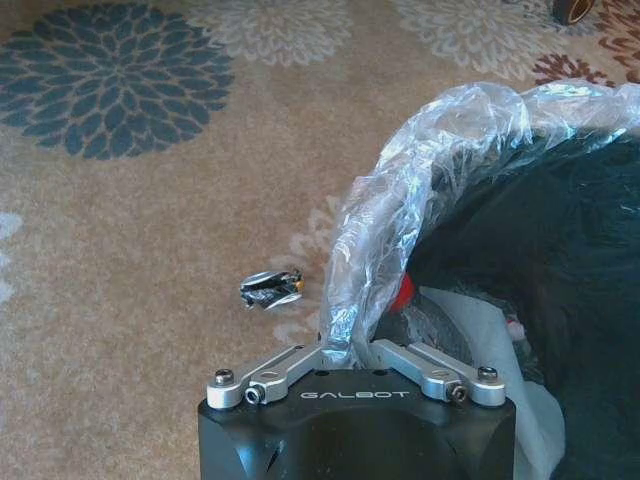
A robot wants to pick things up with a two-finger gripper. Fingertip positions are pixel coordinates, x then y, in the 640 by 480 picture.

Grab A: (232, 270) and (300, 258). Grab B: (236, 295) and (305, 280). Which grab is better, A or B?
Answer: B

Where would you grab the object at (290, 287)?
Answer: [[236, 296], [306, 285]]

